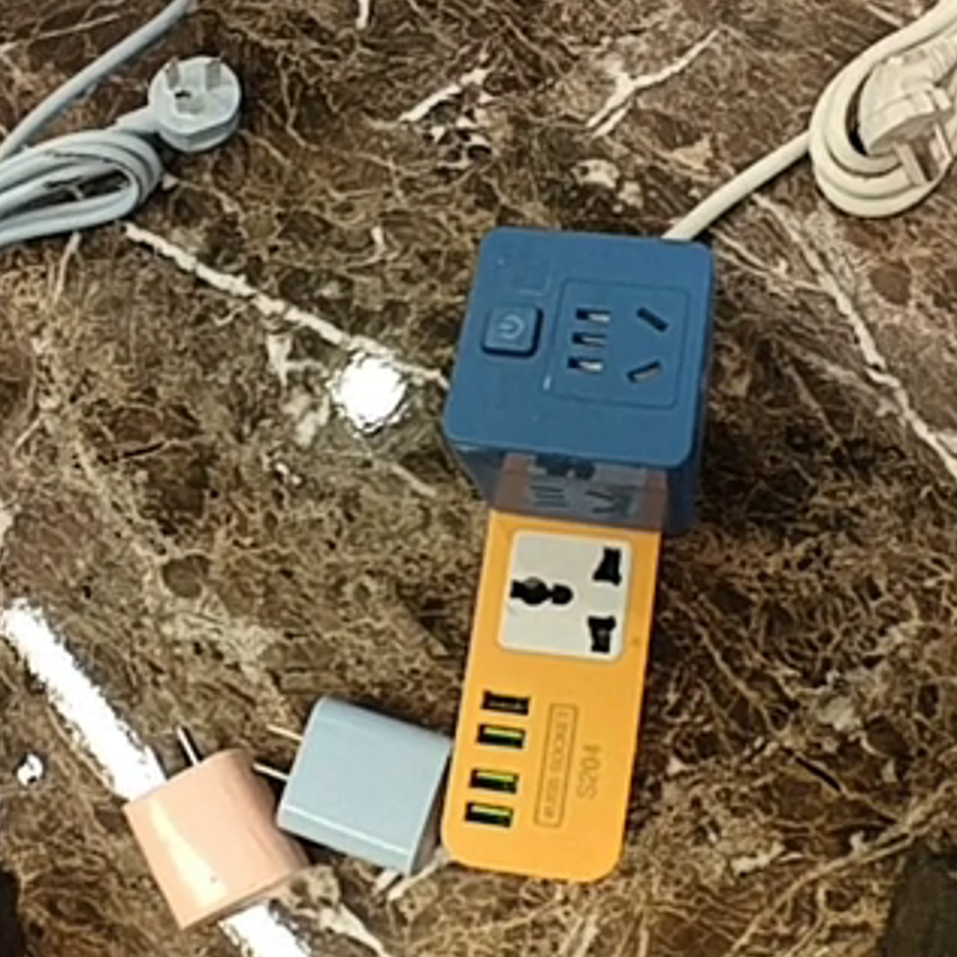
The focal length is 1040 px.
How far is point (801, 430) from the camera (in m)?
0.319
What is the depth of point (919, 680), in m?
0.283
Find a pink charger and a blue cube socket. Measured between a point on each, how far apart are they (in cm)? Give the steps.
Pink charger: pixel (209, 834), depth ~ 27.3 cm
Blue cube socket: pixel (578, 396), depth ~ 23.8 cm
Difference in the image plane ~ 16.0 cm
Depth difference = 27.3 - 23.8 = 3.5 cm
Total distance = sqrt(difference in the image plane**2 + depth difference**2) = sqrt(16.0**2 + 3.5**2) = 16.4 cm
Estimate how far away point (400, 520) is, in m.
0.329
